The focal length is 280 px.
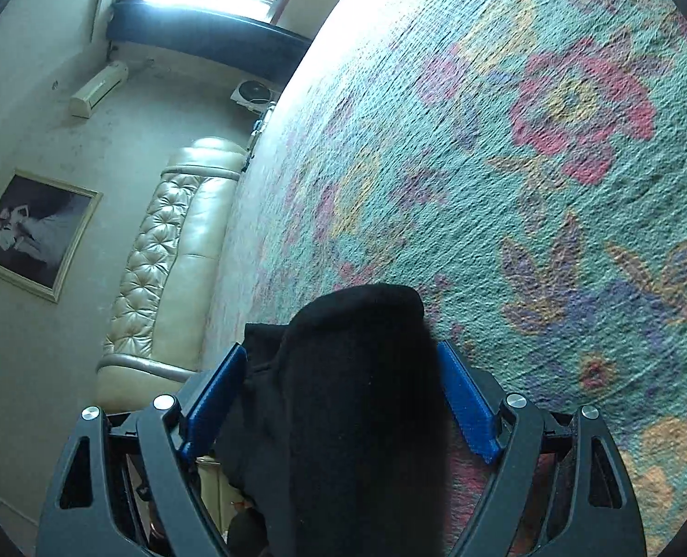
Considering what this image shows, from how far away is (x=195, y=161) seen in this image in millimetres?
1592

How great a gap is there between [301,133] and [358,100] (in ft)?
0.83

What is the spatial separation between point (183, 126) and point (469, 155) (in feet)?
8.61

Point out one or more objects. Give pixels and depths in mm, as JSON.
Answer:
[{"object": "bedspread", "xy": [526, 178], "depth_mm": 91}]

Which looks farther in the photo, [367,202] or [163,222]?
[163,222]

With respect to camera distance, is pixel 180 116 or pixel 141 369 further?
pixel 180 116

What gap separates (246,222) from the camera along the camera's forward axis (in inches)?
33.69

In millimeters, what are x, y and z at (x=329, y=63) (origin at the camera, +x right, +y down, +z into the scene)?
(-31, -462, 482)

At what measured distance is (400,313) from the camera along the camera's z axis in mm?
121

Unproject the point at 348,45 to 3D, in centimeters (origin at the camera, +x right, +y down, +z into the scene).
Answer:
(0.9, -42.9, 39.1)

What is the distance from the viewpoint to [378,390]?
0.11 metres

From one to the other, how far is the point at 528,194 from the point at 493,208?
0.059 feet

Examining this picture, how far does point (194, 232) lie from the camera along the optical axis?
1.43 metres

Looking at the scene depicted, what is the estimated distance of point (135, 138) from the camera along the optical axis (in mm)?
1668

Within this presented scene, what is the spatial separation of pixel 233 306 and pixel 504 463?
2.352 ft

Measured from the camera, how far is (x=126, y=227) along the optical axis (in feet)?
4.75

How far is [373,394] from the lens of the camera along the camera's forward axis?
10.9 cm

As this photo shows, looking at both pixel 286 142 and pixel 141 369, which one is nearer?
pixel 286 142
